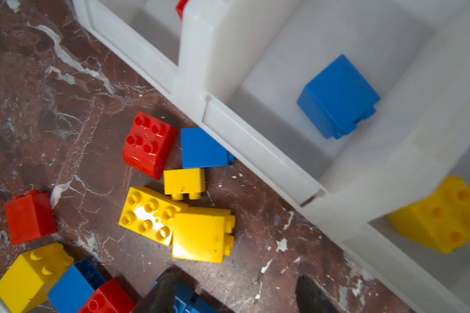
Q1. With x increasing rightward in the image, would sorting the list [the blue plastic brick @ (x=338, y=99), the studs-up yellow brick @ (x=25, y=284)] by descending x leave it unchanged?
A1. yes

Q2. If the studs-up yellow brick @ (x=25, y=284) tows the blue plastic brick @ (x=338, y=99) behind it, which way is the pair heading in the image, left or right?
A2. left

Q3. Would tapping the red studded plastic brick @ (x=150, y=140) from the left move it closer to the middle of the image?
A3. yes

Q4. Which side of the photo, bottom or top, should a crop start from so that the studs-up yellow brick @ (x=25, y=284) disappears before the blue plastic brick @ (x=338, y=99)?
A4. bottom

Q5. Is less or more of the red studded plastic brick @ (x=150, y=140) found on the photo's left half than on its right half?
A5. more

